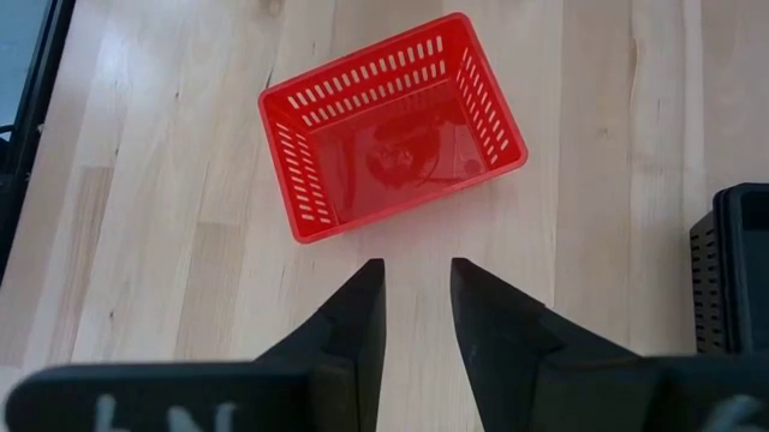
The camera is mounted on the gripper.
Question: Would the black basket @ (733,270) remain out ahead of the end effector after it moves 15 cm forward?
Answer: nope

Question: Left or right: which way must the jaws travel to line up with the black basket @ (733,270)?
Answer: right

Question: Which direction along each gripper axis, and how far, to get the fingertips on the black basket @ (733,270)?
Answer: right by 16.9 cm / down by 4.0 cm / forward by 8.1 cm

